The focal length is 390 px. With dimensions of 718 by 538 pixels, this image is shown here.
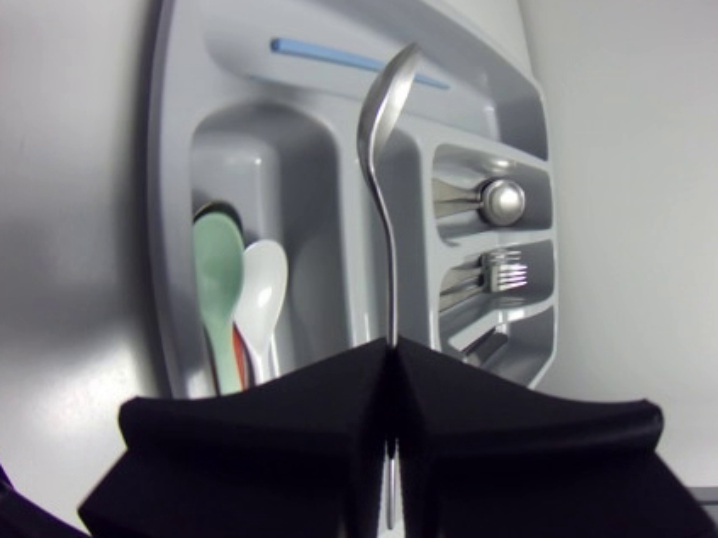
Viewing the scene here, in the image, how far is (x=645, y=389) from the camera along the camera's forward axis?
0.521m

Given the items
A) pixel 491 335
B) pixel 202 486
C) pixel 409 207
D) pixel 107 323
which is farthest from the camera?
pixel 491 335

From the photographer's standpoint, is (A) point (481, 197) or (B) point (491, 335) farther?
(B) point (491, 335)

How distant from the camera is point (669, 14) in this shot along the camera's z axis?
35.5cm

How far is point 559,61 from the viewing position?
0.510m

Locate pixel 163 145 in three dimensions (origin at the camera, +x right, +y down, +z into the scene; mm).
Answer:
(-55, -33, 94)

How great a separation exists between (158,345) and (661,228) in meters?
0.645

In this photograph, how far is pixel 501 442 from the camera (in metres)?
0.035

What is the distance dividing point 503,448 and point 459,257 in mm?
169

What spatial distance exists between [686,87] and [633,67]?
9.5 centimetres

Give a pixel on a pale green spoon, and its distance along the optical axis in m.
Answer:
(218, 272), 0.133 m

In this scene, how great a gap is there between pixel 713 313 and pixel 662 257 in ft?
0.455

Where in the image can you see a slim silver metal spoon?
[381,121]

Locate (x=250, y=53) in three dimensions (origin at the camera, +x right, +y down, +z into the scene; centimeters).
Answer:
(-5.0, -9.2, 14.5)

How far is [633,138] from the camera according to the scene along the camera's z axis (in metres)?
0.465

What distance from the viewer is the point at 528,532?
0.029m

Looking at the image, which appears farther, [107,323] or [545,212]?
[545,212]

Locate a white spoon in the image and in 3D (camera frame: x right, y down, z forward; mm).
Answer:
(263, 297), at (-38, 12, 151)

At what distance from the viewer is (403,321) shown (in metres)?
0.183

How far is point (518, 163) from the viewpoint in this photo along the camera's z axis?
269 mm
